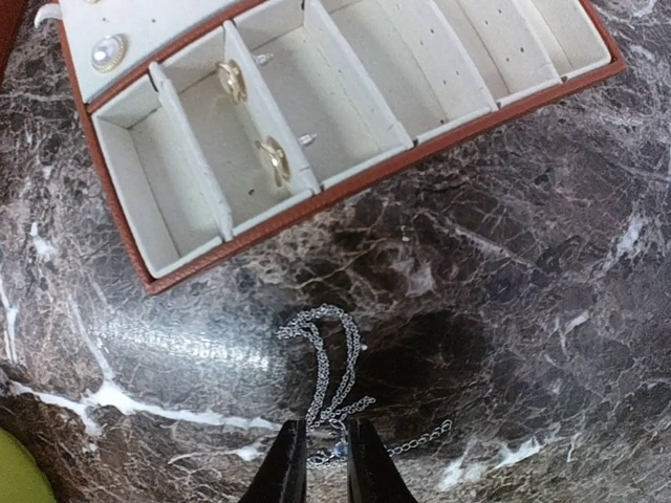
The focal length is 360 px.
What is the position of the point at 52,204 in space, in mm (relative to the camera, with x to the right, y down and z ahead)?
(-107, -19, 113)

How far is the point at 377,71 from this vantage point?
9.7cm

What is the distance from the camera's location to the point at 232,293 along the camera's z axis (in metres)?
0.11

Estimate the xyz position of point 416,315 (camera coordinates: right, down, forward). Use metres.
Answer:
(0.028, 0.019, 0.107)

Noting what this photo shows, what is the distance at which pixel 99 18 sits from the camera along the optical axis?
8.1cm

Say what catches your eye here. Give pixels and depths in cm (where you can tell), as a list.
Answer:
- silver chain (333,367)
- tray (419,155): 8.0 cm
- bench (503,314): 10.5 cm

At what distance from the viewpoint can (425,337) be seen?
0.11 metres

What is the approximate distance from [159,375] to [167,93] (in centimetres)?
9.5

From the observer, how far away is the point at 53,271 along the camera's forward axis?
0.12m

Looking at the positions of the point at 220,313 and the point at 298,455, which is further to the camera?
the point at 220,313

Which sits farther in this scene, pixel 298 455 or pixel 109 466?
pixel 109 466

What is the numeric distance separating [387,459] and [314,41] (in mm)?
114

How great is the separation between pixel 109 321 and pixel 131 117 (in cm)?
7.3

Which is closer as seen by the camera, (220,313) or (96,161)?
(96,161)

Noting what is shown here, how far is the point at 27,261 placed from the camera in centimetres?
11.6

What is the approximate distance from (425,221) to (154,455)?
0.451 ft

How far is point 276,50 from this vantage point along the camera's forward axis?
98mm

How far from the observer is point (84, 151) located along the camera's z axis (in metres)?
0.11
